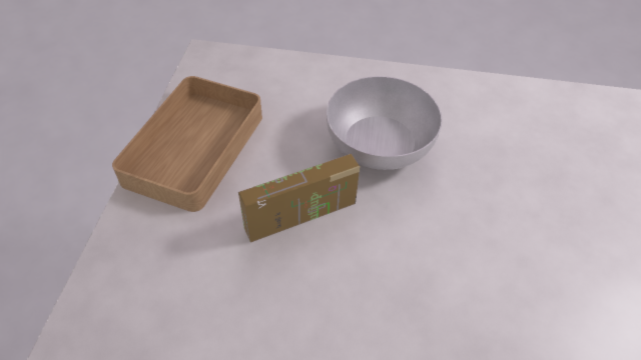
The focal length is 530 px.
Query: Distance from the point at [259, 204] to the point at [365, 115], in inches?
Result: 8 in
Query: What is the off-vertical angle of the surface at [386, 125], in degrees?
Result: 90 degrees
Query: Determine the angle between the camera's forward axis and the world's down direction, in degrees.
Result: 39 degrees
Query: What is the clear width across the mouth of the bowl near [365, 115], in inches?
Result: 5 in
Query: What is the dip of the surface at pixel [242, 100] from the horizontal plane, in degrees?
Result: 90 degrees
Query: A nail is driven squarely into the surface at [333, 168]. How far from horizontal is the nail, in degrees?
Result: 89 degrees
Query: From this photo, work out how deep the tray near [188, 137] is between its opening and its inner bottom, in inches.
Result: 1 in
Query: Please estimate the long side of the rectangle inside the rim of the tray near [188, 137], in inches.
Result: 6 in
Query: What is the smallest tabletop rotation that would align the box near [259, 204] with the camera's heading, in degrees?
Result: 64 degrees
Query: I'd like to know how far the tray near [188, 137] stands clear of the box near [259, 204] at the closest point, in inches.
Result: 2 in
